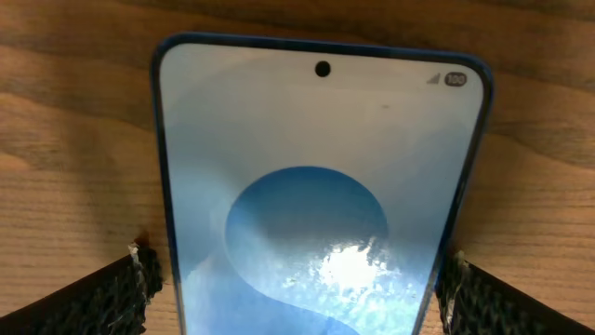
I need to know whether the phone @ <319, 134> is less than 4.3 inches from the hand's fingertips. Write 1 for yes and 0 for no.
1
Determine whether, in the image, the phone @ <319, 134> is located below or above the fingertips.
above
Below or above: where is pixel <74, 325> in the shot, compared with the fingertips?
below
